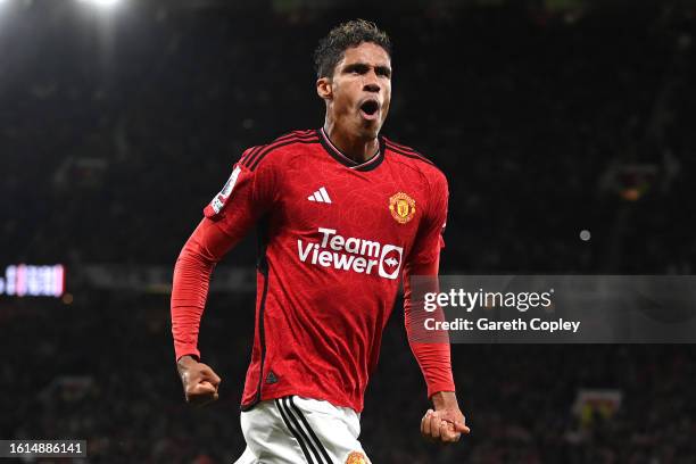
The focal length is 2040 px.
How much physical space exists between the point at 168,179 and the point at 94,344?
4372 millimetres

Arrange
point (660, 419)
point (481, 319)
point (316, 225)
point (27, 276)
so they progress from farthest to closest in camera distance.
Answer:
1. point (27, 276)
2. point (660, 419)
3. point (481, 319)
4. point (316, 225)

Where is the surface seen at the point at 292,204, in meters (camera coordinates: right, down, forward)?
(-0.19, -0.09, 6.92)

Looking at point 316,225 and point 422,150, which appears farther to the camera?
point 422,150

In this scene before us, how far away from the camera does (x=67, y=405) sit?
37156 millimetres

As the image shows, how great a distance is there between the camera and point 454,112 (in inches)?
1725

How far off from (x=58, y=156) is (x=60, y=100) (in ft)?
7.54

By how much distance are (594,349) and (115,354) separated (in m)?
9.11

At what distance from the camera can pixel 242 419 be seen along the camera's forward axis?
22.7ft

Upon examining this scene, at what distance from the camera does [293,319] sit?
6.76 m

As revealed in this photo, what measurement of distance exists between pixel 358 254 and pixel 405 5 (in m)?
39.0

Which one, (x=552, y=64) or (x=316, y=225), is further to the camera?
(x=552, y=64)

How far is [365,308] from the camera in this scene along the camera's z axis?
6.89 m

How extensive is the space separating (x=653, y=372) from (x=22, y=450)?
13.1m

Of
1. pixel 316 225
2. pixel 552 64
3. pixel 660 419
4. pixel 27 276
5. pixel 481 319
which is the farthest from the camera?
pixel 552 64

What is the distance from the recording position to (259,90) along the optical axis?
1761 inches

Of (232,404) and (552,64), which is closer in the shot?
(232,404)

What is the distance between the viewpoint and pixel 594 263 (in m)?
38.8

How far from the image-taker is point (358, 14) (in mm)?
45906

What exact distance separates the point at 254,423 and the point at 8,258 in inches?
1283

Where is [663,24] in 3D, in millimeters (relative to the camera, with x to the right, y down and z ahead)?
(6921, -4552, 44750)

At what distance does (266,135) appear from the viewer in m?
42.2

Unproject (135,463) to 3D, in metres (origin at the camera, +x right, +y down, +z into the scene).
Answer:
(-3.39, 3.70, 32.59)
